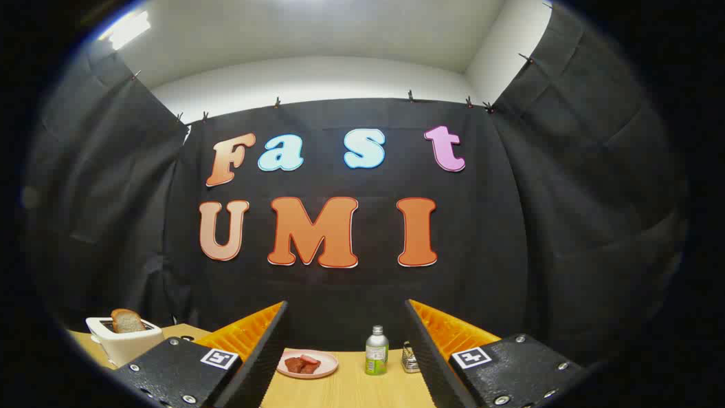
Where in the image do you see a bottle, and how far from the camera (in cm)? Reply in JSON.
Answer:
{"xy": [376, 351], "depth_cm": 46.4}

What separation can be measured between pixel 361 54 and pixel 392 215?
2187 mm

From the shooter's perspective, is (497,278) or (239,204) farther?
(239,204)

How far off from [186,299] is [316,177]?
1.02m

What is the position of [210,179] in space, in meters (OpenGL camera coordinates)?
(-0.839, 0.166, -1.044)

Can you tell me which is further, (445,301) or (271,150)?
(271,150)

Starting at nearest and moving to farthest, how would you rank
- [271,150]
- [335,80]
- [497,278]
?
[497,278] < [271,150] < [335,80]

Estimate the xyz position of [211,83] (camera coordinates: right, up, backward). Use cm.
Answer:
(-162.8, 154.9, -171.2)

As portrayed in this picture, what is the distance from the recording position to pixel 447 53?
6.045 ft

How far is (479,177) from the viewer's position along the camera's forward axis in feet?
3.36

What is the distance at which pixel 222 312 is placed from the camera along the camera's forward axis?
0.79 meters

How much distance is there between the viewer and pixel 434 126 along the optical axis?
1168mm

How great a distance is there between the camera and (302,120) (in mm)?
1188

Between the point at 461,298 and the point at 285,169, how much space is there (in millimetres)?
1046

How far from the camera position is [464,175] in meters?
1.02

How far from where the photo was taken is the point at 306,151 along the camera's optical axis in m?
1.09

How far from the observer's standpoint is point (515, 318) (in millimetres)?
703

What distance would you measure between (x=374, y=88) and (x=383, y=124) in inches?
35.60
